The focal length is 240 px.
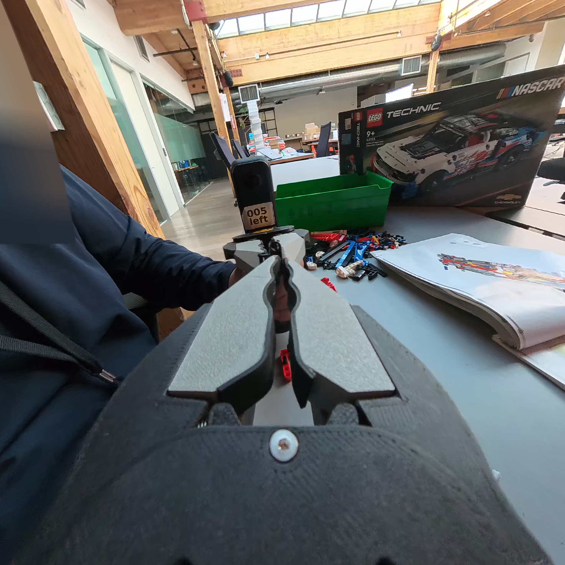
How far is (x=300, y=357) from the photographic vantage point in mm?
74

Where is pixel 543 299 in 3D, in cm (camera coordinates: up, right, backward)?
(-1.8, 28.5, -25.9)

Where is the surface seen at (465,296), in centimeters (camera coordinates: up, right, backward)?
(-1.7, 21.4, -27.8)

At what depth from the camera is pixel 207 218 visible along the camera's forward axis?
4.138 metres

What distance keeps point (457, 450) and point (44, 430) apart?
27.3 centimetres

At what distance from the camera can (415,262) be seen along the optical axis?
1.254 ft

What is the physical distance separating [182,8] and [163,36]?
166.2 centimetres

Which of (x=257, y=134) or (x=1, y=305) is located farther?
(x=257, y=134)

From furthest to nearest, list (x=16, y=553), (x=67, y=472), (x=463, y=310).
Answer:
(x=463, y=310)
(x=67, y=472)
(x=16, y=553)

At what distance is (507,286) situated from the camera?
284 mm

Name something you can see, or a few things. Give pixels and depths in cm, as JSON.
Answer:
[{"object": "green bin", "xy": [333, 202], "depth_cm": 55.7}, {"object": "grey table", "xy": [428, 351], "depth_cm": 25.9}, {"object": "set box", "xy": [452, 153], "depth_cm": 58.5}]

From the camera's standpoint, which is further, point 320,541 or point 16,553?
point 16,553

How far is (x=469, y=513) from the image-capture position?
0.041 meters

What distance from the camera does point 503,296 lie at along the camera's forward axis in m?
0.267

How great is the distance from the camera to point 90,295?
266 mm

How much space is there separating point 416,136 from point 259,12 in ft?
17.956

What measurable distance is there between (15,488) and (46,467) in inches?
0.66

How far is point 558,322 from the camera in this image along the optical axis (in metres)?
0.237
